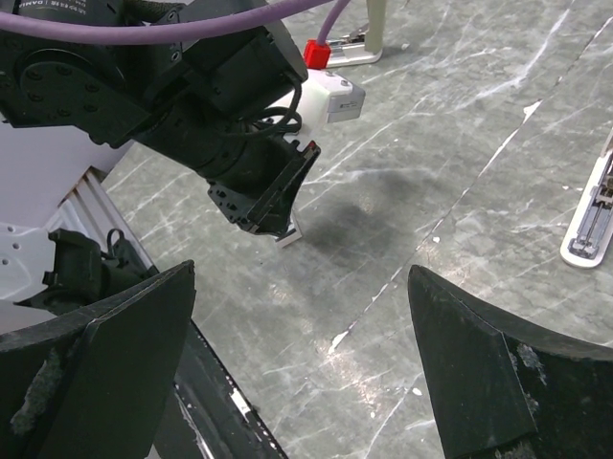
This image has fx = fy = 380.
measured depth of the surface at (352, 410) ... 13.8 inches
farther from viewpoint the surface at (293, 292) vs the surface at (303, 94) ... the surface at (293, 292)
the surface at (261, 106)-the surface at (190, 445) closer to camera ... the surface at (261, 106)
farther item, the surface at (180, 79) vs the surface at (237, 286) ... the surface at (237, 286)
